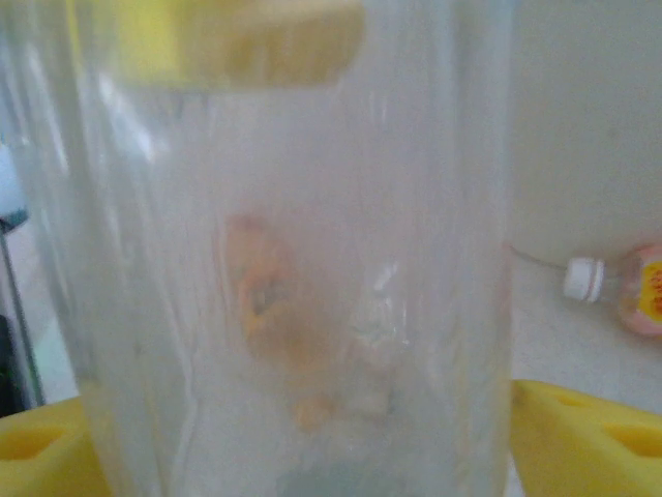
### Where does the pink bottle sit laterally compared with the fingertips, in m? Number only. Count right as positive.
0.199

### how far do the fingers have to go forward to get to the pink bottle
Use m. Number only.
0.163

